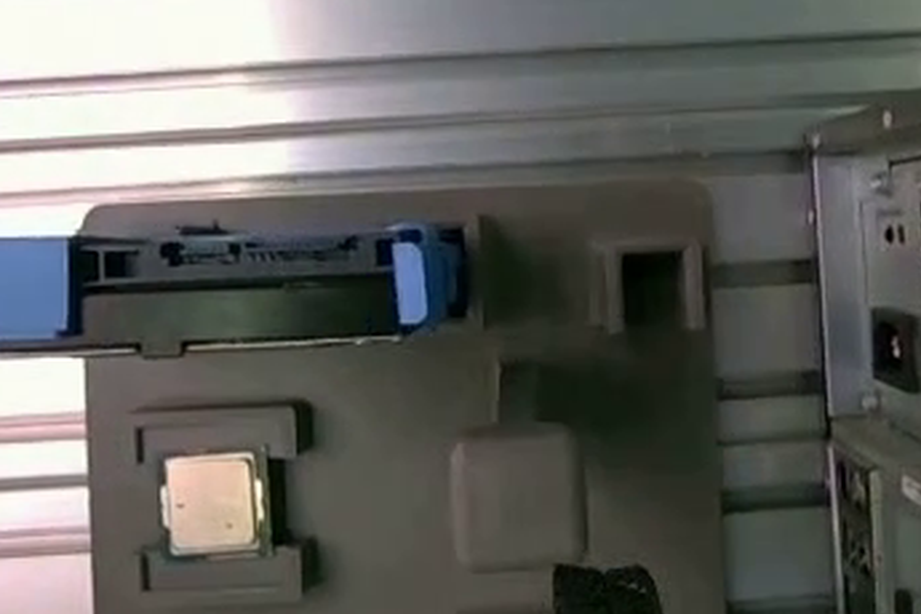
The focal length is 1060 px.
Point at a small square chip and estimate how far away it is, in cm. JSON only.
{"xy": [214, 500], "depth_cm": 34.7}
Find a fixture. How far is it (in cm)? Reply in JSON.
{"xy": [569, 345], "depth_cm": 36.5}
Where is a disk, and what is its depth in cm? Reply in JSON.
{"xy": [169, 289], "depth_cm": 21.7}
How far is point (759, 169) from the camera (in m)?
0.375
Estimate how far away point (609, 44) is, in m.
0.376
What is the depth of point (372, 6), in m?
0.374
